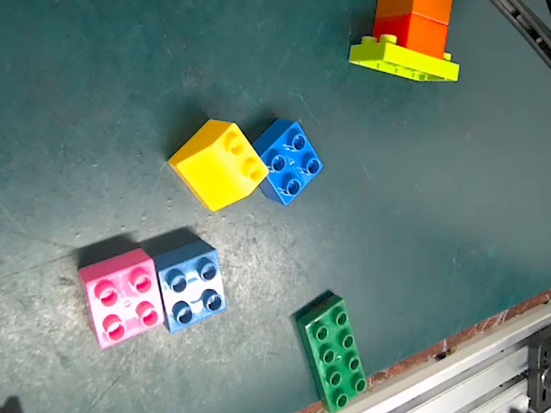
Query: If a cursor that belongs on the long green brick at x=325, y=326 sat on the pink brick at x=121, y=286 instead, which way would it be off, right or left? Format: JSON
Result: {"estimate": "left"}
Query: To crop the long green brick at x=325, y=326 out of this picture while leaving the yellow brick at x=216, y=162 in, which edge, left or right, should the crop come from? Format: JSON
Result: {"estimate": "right"}
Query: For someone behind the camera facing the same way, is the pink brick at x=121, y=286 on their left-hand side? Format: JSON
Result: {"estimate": "yes"}
